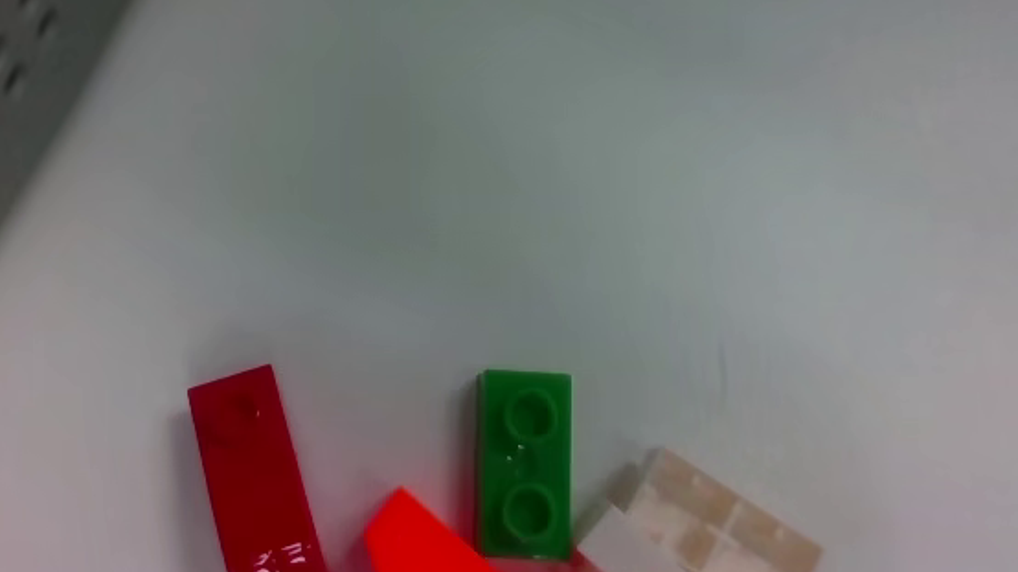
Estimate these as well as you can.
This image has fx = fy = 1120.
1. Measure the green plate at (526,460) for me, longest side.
3.0 cm or so.
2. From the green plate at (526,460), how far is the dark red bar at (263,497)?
I get 4.4 cm.
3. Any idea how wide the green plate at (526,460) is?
I'd put it at 1.6 cm.
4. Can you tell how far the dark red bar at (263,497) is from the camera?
I'd estimate 18.4 cm.
